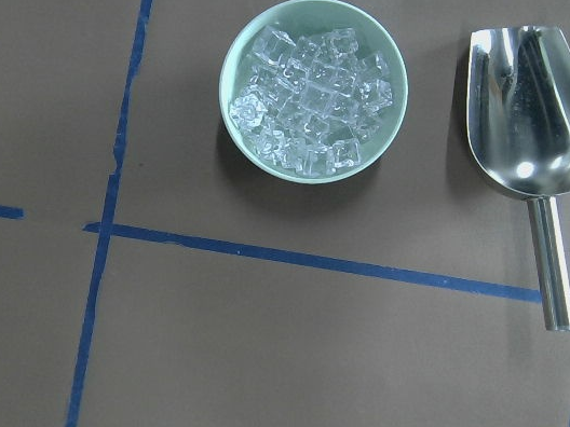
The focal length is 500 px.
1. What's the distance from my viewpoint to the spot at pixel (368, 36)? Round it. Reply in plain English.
The spot at pixel (368, 36) has a depth from the camera of 15 in.
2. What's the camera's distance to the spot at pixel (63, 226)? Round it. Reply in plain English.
In this image, the depth of the spot at pixel (63, 226) is roughly 16 in.
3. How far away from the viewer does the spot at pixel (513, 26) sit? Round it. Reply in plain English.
The spot at pixel (513, 26) is at a depth of 16 in.
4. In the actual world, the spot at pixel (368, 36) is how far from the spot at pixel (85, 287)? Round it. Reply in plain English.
The spot at pixel (368, 36) and the spot at pixel (85, 287) are 12 in apart.
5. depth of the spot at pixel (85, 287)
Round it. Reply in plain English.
From the viewpoint of this photo, the spot at pixel (85, 287) is 16 in away.
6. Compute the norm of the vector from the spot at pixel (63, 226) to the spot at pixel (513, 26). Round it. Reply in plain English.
The straight-line distance between the spot at pixel (63, 226) and the spot at pixel (513, 26) is 16 in.
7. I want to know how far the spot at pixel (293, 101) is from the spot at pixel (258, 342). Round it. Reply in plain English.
The distance from the spot at pixel (293, 101) to the spot at pixel (258, 342) is 8 in.
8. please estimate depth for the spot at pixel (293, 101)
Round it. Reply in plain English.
The distance from the camera to the spot at pixel (293, 101) is 15 in.
